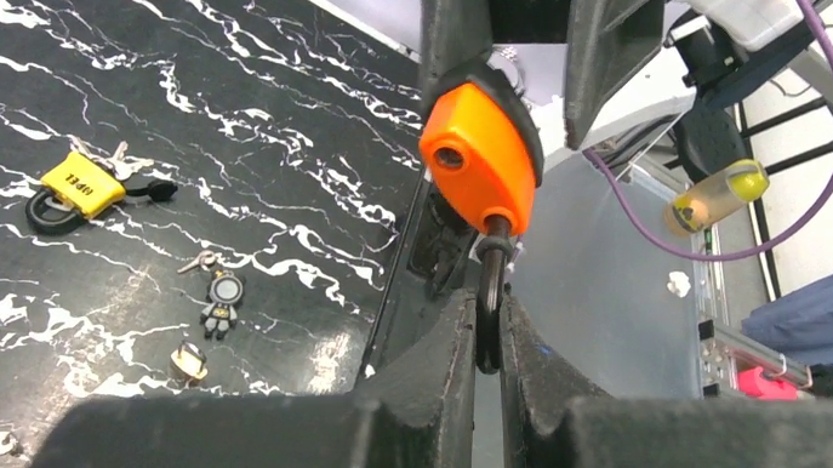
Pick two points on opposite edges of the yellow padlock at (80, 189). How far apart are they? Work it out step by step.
True size ≈ 3.8 cm
Edges: (68, 204), (100, 167)
Size in the image = √((100 - 68)² + (204 - 167)²) = 49 px
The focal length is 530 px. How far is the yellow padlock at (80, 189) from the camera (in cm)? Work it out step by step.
Depth = focal length × true size / size in the image = 530 × 3.8 / 49 = 41.1 cm
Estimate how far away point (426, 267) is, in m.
0.61
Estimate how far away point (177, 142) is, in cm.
51.5
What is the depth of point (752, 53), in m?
0.48
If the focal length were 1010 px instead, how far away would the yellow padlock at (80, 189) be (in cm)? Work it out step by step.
Depth = focal length × true size / size in the image = 1010 × 3.8 / 49 = 78.3 cm
